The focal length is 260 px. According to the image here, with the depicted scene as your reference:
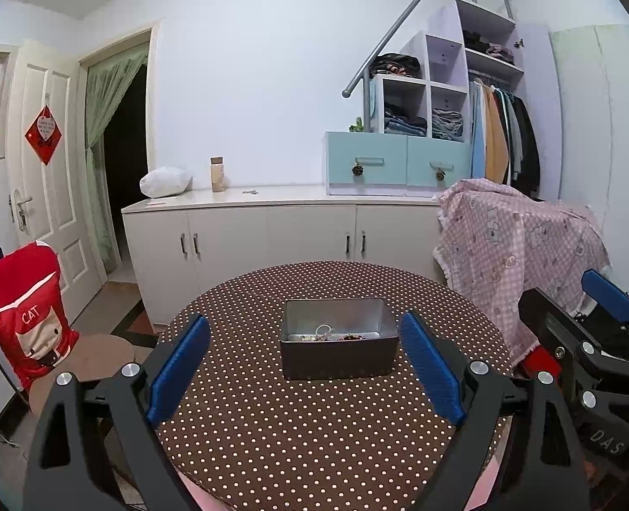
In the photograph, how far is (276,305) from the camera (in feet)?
1.556

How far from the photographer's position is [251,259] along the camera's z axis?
1163mm

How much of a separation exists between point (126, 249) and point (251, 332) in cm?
251.2

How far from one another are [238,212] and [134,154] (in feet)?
4.824

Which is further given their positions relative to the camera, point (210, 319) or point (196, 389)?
point (210, 319)

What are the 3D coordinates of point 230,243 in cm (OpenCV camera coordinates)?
(-37.1, -5.2, 113.5)

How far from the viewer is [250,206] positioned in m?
1.080

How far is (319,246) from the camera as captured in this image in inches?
45.31

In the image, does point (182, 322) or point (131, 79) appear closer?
point (182, 322)

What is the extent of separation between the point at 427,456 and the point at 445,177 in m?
1.222

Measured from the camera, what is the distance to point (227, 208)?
107.9 centimetres

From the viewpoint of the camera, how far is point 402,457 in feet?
0.653

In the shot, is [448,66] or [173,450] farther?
[448,66]

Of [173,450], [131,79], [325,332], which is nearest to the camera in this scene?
[173,450]

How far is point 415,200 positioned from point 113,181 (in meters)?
2.462

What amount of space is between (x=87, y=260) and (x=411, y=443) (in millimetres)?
2363

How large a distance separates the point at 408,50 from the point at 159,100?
1528 millimetres

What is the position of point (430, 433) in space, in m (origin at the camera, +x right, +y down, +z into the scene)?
(0.128, 0.196, 0.222)

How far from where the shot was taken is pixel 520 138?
38.46 inches

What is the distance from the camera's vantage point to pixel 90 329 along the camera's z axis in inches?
49.25

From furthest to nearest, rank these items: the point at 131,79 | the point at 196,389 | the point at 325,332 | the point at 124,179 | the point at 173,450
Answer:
1. the point at 124,179
2. the point at 131,79
3. the point at 325,332
4. the point at 196,389
5. the point at 173,450

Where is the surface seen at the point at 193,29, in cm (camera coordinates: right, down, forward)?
(-75.9, -142.5, 108.2)

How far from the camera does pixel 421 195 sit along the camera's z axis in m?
1.168
